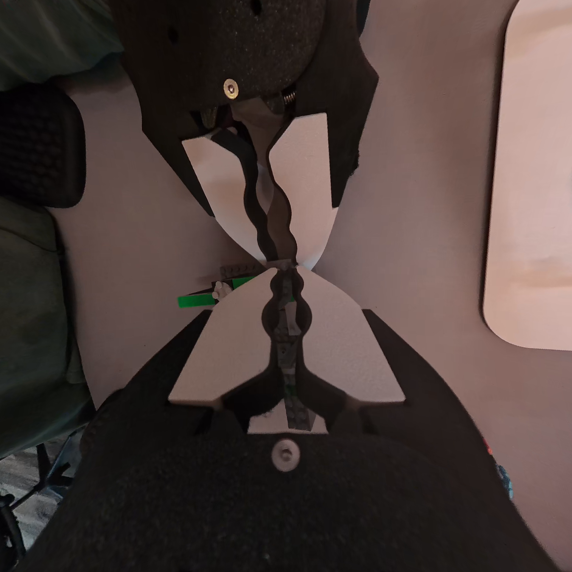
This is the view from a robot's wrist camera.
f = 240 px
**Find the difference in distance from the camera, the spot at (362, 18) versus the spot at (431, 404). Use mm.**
94 mm.

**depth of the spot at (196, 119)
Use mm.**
106 mm.

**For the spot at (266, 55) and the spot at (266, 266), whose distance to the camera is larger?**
The spot at (266, 266).

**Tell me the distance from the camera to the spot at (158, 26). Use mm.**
81 mm.

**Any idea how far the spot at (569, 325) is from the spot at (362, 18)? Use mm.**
246 mm.

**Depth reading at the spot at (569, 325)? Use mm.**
162 mm.

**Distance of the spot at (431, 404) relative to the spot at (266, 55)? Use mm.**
119 mm.

